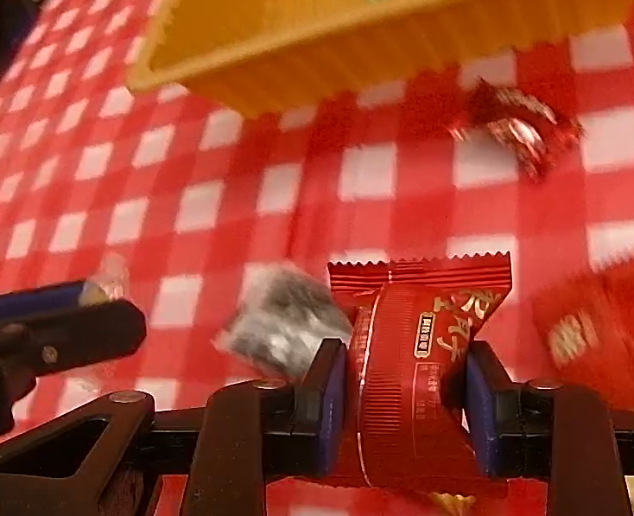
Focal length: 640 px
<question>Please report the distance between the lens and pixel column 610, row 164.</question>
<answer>approximately 24.1 centimeters</answer>
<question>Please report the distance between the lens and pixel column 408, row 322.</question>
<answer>approximately 13.8 centimeters</answer>
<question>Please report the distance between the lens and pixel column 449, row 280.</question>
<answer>approximately 15.2 centimeters</answer>
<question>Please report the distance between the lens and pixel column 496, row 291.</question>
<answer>approximately 14.9 centimeters</answer>
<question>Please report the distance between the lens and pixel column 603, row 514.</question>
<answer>approximately 6.1 centimeters</answer>
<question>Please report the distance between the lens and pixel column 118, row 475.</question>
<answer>approximately 7.7 centimeters</answer>
